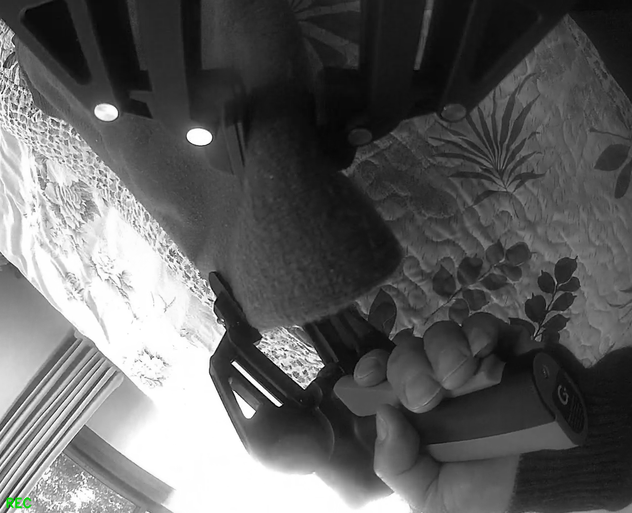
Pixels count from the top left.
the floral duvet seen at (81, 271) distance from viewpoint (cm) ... 70
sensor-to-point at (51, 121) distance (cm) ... 30
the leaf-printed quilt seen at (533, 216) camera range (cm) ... 21
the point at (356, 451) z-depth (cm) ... 14
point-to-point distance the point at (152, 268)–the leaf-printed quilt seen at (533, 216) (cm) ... 69
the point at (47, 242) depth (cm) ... 65
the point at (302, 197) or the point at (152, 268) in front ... point at (302, 197)
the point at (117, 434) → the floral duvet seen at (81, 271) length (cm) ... 114
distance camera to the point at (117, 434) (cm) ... 122
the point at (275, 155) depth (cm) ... 9
